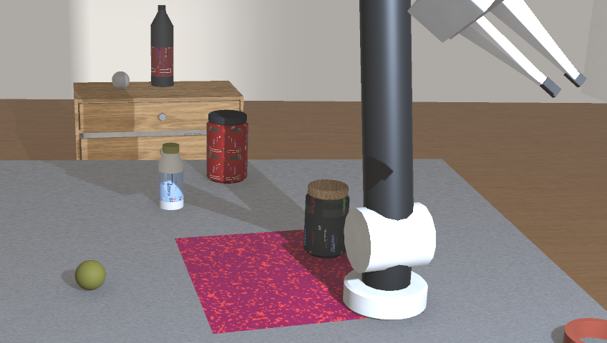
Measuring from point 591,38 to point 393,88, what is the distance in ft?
18.985

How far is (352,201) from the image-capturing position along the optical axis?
1631mm

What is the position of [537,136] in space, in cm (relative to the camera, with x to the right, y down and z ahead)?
(143.7, -21.7, 521.8)

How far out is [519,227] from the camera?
11.950 ft

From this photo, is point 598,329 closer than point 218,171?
Yes

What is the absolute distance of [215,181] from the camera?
1.710m

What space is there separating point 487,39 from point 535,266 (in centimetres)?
64.4

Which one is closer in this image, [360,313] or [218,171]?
[360,313]

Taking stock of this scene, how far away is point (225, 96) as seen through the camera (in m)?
3.208

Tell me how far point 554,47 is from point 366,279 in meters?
0.510

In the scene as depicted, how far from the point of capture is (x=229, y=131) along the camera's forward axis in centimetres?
167.2

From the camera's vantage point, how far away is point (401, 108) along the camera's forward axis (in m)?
1.129

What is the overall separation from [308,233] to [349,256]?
0.175m

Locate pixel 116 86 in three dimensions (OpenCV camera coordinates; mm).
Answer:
(-712, -323, 3239)

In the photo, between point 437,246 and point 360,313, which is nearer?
point 360,313

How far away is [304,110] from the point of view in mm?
5644

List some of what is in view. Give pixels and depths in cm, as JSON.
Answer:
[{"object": "jar", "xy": [326, 218], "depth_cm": 133.2}]

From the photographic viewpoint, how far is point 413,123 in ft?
17.762
